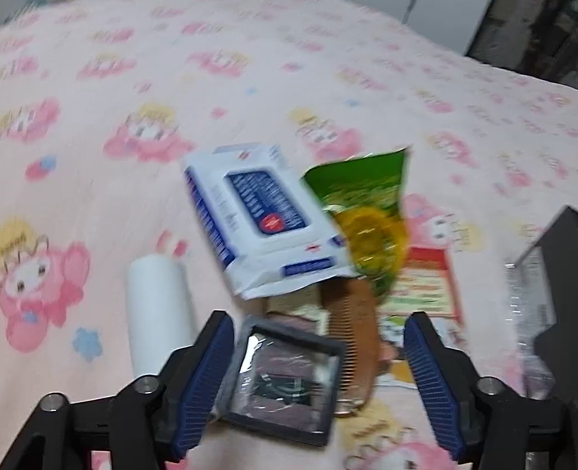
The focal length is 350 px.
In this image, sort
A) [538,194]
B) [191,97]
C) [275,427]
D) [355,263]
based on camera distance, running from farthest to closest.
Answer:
[538,194] → [191,97] → [355,263] → [275,427]

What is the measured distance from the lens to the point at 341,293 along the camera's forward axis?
0.269 m

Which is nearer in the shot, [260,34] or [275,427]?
[275,427]

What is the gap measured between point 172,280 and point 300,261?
9.0 centimetres

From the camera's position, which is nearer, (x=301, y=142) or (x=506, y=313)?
(x=506, y=313)

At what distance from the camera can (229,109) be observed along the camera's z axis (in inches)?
14.92

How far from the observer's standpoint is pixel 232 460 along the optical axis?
0.165 metres

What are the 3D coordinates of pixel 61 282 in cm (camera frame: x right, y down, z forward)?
(-15.7, 3.3, 19.7)

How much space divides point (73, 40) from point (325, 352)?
2.078ft

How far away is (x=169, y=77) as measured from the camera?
399 millimetres

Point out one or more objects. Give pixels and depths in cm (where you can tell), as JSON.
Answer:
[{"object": "green snack bag", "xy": [369, 206]}, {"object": "brown comb", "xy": [355, 329], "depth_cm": 24.6}, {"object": "white roll", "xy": [158, 306], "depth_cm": 20.2}, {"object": "small black framed case", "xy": [281, 380], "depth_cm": 20.5}]

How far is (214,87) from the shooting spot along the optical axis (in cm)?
40.4

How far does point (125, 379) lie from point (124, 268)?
7.9cm

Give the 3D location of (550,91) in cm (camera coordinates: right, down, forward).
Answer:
(93.1, -51.6, 89.3)

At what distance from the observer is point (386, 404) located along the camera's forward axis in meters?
0.208

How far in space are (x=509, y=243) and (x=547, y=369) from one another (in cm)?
18.2

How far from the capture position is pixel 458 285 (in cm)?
29.3

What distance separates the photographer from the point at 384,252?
0.907ft
